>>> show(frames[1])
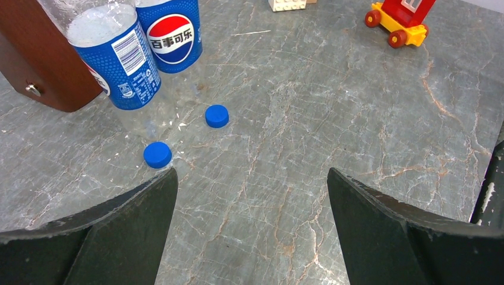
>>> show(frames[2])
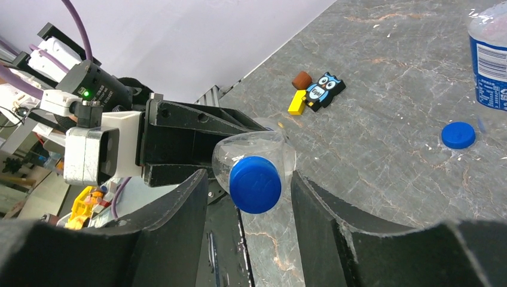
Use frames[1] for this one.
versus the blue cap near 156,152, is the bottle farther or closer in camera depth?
closer
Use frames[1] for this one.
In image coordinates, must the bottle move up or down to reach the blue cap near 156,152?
down
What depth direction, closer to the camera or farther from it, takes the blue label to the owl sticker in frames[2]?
farther
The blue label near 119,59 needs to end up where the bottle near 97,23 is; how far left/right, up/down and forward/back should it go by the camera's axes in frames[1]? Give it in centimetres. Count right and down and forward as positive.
(-0.2, -1.8, -2.8)
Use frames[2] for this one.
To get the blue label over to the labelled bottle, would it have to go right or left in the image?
left
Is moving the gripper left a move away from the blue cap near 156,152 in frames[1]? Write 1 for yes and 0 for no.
0
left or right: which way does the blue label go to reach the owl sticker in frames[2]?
left
